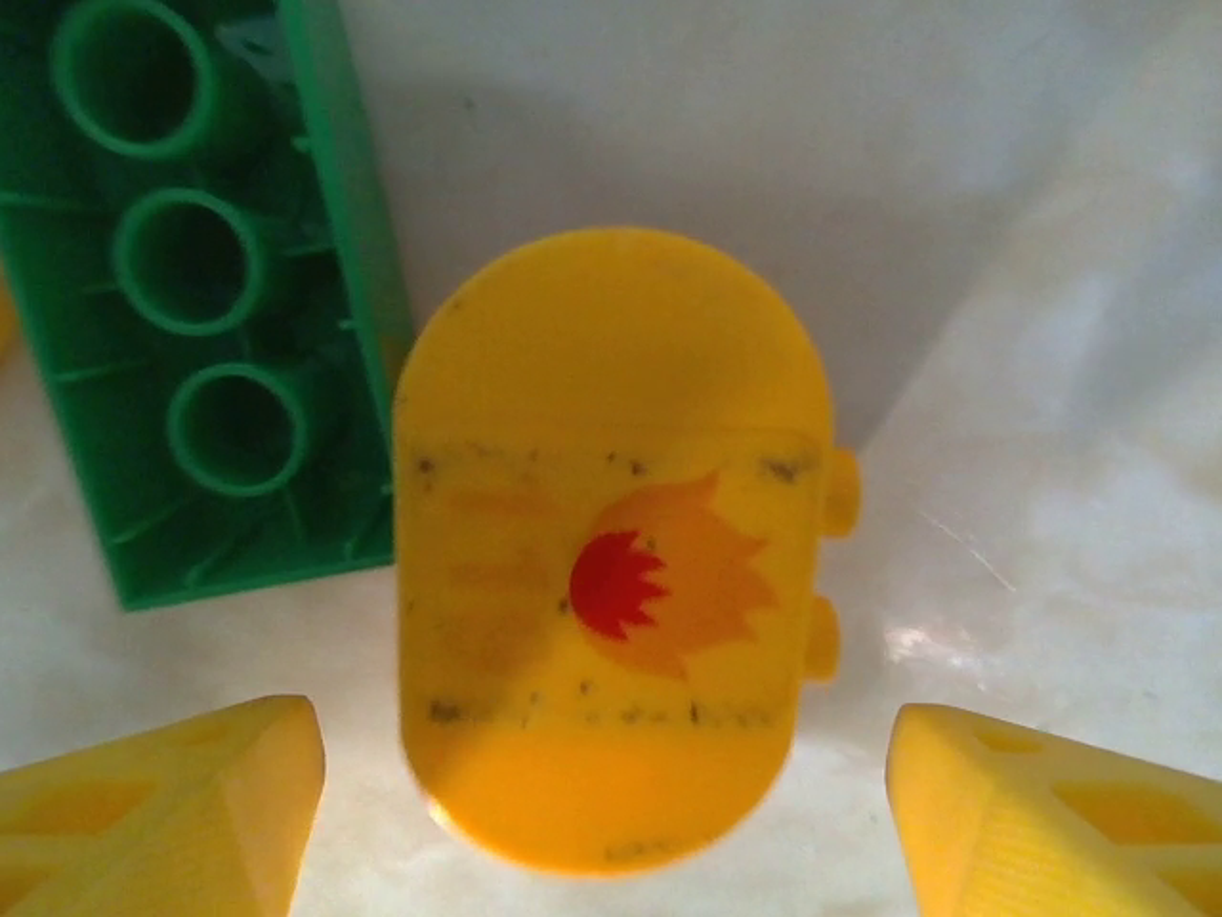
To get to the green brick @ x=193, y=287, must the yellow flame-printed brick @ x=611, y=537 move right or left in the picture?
Left
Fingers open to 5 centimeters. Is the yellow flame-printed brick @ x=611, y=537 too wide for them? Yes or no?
No
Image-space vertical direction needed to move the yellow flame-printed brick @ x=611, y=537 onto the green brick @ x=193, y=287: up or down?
Up
